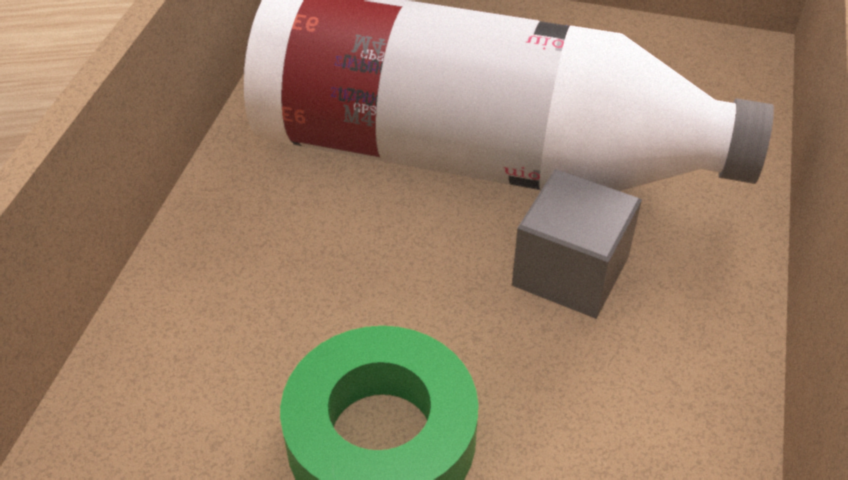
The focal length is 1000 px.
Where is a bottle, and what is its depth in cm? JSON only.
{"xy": [487, 96], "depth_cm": 35.6}
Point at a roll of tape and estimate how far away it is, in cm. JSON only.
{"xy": [375, 374], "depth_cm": 32.4}
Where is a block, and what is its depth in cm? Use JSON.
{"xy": [574, 242], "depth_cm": 33.5}
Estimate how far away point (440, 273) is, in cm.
36.9
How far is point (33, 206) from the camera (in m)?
0.30
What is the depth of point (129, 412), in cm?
32.8
